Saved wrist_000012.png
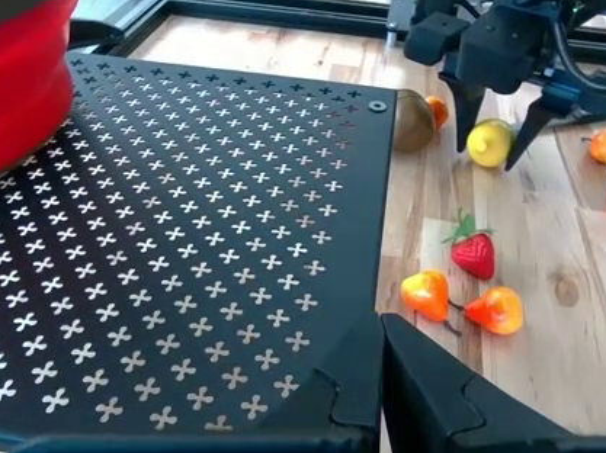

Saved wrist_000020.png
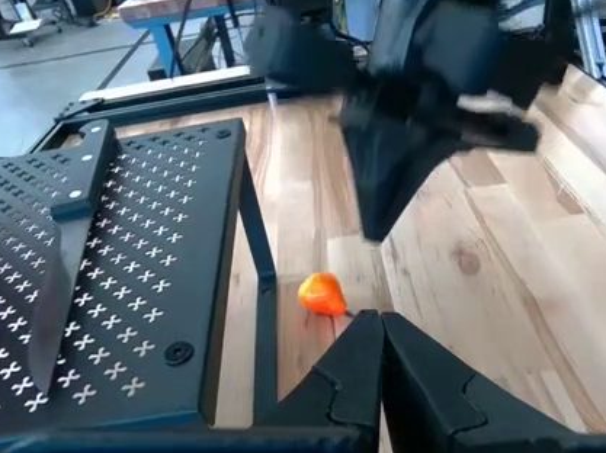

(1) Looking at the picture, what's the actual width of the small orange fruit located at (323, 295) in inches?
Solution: 1.3 inches
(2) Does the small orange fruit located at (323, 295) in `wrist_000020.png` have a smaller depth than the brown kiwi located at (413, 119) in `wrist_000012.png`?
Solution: yes
